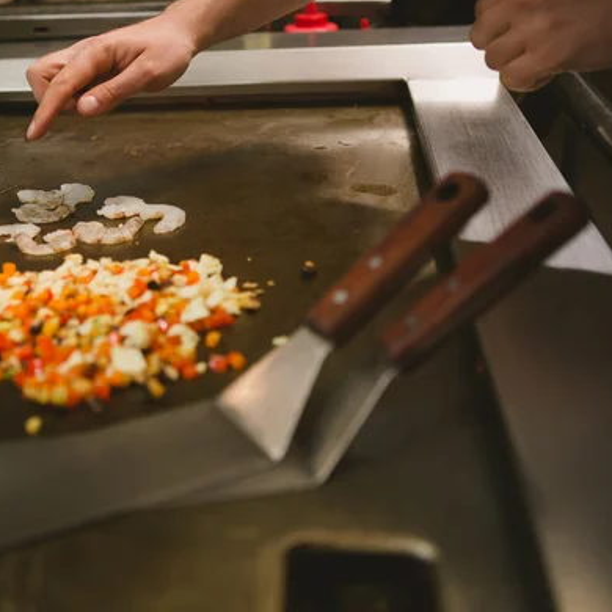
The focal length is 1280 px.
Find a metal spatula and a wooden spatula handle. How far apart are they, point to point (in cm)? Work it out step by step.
Metal spatula: pixel (364, 374), depth ~ 64.4 cm
Wooden spatula handle: pixel (485, 276), depth ~ 63.1 cm
Gap across the image ~ 7.6 cm
Depth gap = 64.4 - 63.1 = 1.3 cm
Distance = sqrt(gap across the image**2 + depth gap**2) = sqrt(7.6**2 + 1.3**2) = 7.7 cm
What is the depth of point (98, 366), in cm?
71.4
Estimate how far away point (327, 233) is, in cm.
84.2
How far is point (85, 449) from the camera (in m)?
0.640
